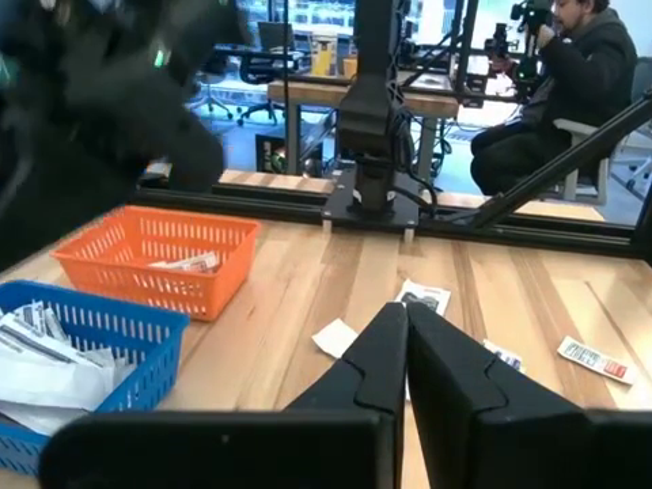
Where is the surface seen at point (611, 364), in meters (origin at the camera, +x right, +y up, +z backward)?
(0.242, -0.102, -0.348)

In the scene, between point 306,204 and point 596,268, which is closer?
point 596,268

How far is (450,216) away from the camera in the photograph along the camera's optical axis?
57.9 cm

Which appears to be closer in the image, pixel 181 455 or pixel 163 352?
pixel 181 455

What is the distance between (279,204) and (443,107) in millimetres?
1256

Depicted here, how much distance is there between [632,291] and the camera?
0.457 metres

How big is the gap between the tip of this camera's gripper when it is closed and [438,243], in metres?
0.464

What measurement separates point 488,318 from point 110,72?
362 millimetres

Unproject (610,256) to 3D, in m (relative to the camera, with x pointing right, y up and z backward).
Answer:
(0.365, -0.015, -0.530)

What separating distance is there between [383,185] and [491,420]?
515 millimetres

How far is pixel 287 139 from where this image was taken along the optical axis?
1.872 metres

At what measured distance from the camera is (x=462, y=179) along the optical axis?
261.3 centimetres

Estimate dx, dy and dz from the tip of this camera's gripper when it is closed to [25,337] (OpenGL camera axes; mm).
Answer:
(-226, -44, -211)

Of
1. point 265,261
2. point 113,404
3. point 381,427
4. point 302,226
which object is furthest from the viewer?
point 302,226

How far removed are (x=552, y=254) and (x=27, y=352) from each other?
1.761ft

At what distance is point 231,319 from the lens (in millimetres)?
404

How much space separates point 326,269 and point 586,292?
0.933 ft

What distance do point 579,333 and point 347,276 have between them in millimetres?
236

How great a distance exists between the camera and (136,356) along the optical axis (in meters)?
0.334

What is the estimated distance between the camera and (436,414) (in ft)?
0.248

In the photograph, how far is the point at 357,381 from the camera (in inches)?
2.60

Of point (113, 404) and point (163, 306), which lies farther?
point (163, 306)

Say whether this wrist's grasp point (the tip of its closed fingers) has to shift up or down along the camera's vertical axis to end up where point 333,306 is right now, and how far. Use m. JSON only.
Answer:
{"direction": "down", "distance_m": 0.039}

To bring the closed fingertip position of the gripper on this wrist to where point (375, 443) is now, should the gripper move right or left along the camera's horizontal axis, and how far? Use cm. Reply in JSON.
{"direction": "left", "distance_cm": 1.6}

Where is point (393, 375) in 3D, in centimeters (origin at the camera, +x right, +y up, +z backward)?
(1.1, -2.0, -6.8)

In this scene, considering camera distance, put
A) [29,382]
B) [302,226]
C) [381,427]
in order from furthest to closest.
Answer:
[302,226] > [29,382] > [381,427]

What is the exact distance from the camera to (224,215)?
2.040 ft
